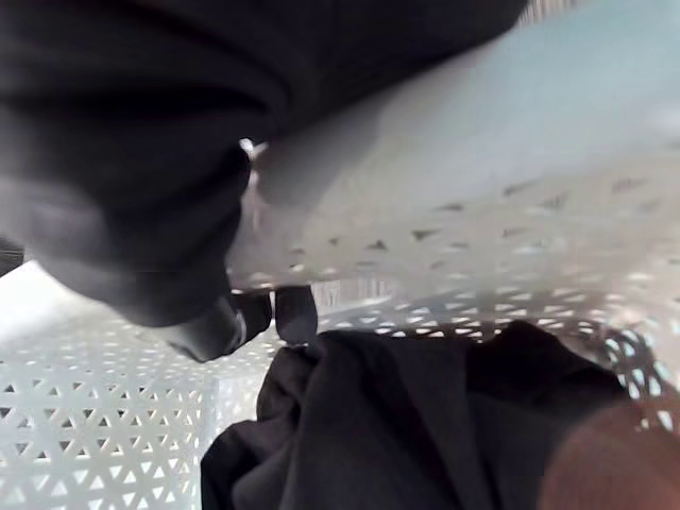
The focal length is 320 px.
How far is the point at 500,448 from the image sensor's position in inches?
4.41

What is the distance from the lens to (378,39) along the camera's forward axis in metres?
0.046

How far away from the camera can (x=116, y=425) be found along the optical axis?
0.199m

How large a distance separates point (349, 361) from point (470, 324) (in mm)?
58

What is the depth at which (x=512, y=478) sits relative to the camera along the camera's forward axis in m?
0.106

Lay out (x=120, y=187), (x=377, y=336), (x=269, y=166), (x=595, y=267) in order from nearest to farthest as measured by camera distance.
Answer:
1. (x=120, y=187)
2. (x=269, y=166)
3. (x=595, y=267)
4. (x=377, y=336)

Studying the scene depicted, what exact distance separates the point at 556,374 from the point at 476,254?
103mm

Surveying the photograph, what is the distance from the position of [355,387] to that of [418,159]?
9.4cm

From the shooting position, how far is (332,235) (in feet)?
0.250

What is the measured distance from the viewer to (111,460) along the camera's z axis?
0.192 m

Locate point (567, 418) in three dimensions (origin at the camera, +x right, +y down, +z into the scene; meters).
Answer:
(0.088, 0.056, 0.119)

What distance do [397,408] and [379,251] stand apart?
72 mm

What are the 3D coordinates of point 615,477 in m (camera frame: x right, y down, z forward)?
(0.094, 0.069, 0.103)

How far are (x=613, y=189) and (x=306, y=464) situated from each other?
10.7cm

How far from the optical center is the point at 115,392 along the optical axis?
0.204 m

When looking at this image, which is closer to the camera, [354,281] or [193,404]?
[354,281]

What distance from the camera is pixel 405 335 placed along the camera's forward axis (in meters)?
0.147

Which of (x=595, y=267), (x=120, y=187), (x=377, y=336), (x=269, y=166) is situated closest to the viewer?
(x=120, y=187)

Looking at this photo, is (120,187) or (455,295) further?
(455,295)

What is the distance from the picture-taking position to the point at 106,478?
0.188m

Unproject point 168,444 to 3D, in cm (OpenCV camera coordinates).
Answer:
(-11.2, 12.2, 22.2)

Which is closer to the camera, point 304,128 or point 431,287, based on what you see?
point 304,128

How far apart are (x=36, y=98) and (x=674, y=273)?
0.161m
